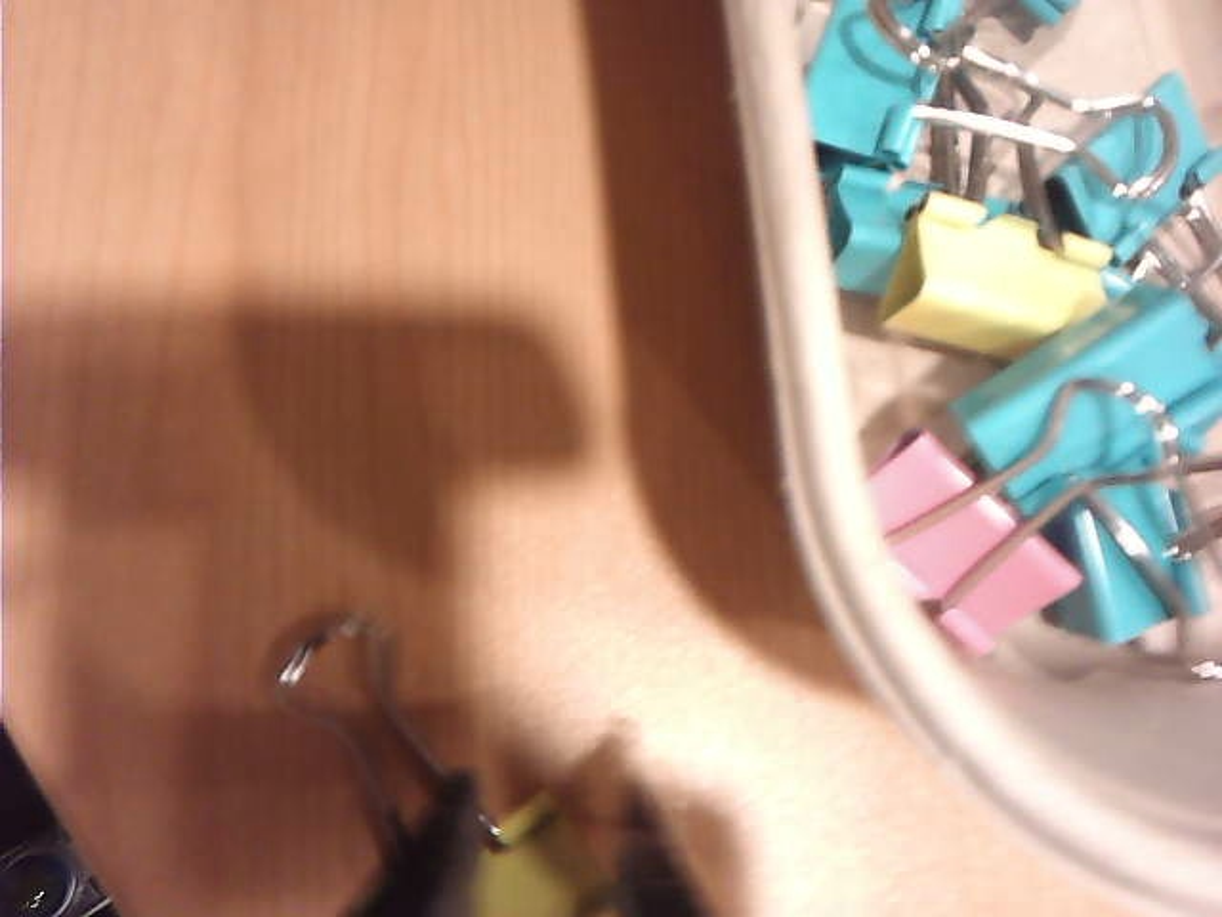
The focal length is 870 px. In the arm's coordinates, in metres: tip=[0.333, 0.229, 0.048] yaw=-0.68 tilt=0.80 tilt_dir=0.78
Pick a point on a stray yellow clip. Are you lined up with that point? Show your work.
Stray yellow clip: pixel (518, 875)
Going straight down, the gripper lands at: (539, 778)
Error right in the picture ≈ -0.001 m
Error up in the picture ≈ -0.010 m
Picture right, in the arm's axes = (cos(yaw), sin(yaw)) = (cos(-0.68), sin(-0.68)) = (0.778, -0.629)
Picture up, in the arm's axes = (-sin(yaw), cos(yaw)) = (0.629, 0.778)
Move = error right · picture right + error up · picture up = -0.001 · (0.778, -0.629) + (-0.010) · (0.629, 0.778) = (-0.007, -0.007) m
New position = tip + move = (0.333, 0.229) + (-0.007, -0.007) = (0.326, 0.222) m
Distance to move = √((-0.007)² + (-0.007)²) = 0.010 m
Lined up (within 0.02 m)? 0.010 < 0.02, so yes
